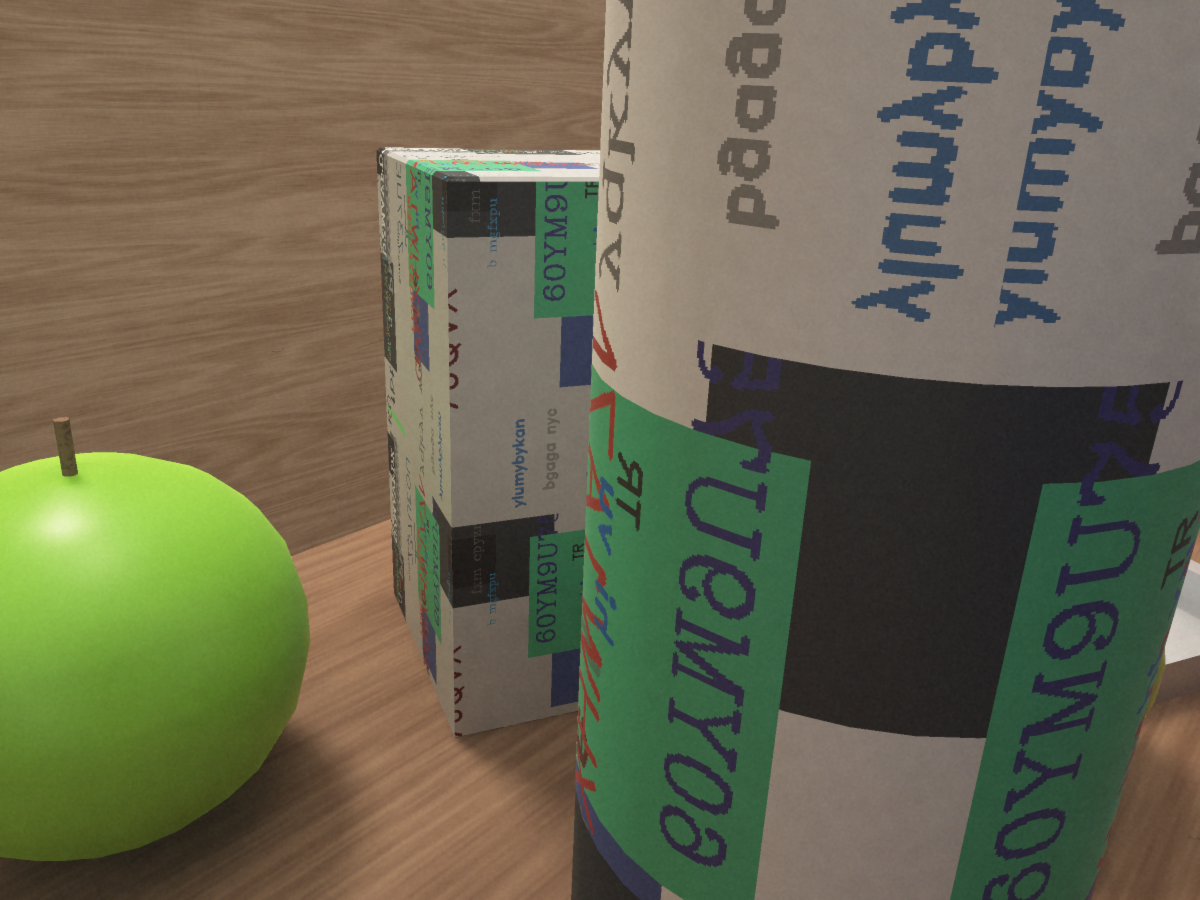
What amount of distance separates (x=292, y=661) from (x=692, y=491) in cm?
10.8

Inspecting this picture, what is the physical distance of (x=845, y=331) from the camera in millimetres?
87

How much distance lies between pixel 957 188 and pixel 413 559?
0.183 m

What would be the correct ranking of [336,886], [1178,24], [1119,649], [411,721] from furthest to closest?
[411,721], [336,886], [1119,649], [1178,24]

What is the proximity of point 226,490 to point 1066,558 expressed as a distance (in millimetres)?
148

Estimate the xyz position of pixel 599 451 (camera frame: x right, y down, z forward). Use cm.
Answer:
(0.0, 0.0, 11.8)

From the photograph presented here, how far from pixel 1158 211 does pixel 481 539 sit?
144 mm

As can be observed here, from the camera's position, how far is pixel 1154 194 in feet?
0.266

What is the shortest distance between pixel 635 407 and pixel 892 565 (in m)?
0.032

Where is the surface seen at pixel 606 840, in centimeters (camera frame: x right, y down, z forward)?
(0.1, 5.3, 13.0)

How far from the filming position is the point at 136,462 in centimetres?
17.9

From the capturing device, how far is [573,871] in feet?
0.490

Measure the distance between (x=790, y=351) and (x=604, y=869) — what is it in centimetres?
8.0

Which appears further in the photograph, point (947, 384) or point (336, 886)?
point (336, 886)

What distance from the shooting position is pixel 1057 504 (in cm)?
9.1

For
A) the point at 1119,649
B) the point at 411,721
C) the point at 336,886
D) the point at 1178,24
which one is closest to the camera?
the point at 1178,24

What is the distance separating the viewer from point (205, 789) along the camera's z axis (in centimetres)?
16.6

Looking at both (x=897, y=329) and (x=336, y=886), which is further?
(x=336, y=886)

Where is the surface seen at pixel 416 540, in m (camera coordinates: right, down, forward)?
(-0.044, 0.022, 0.234)

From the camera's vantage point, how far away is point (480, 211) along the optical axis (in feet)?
0.579

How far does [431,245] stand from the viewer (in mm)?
188

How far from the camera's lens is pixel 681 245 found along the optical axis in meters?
0.096
